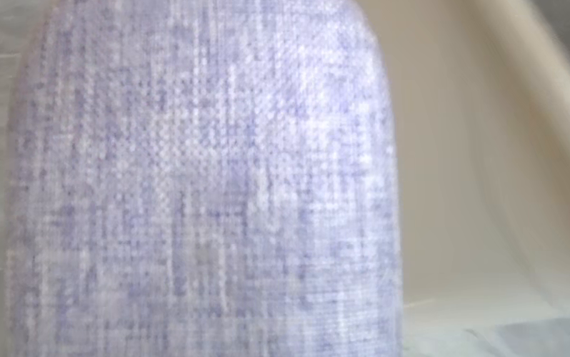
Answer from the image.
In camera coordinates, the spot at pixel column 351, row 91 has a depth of 73 millimetres.
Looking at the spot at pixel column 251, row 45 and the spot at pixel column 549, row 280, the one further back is the spot at pixel column 549, row 280.
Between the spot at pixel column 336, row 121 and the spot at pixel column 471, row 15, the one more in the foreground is the spot at pixel column 336, row 121.
